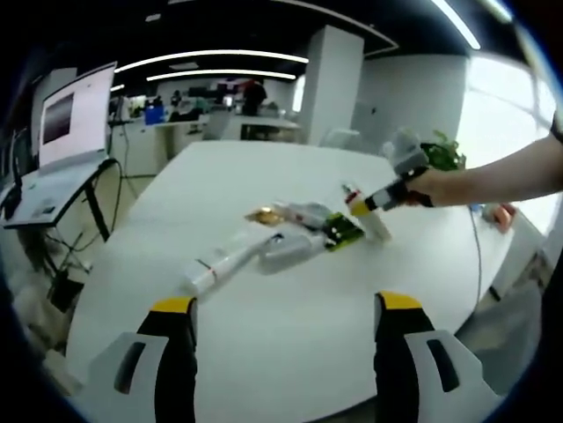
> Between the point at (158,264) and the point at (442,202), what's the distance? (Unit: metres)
0.492 m.
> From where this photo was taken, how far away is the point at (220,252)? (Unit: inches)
10.3 in.
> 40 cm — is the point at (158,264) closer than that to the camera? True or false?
True.
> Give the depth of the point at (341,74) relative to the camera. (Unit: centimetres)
231.3 cm.
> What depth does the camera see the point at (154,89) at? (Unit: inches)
149.1 in.
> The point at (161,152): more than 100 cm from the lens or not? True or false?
True.
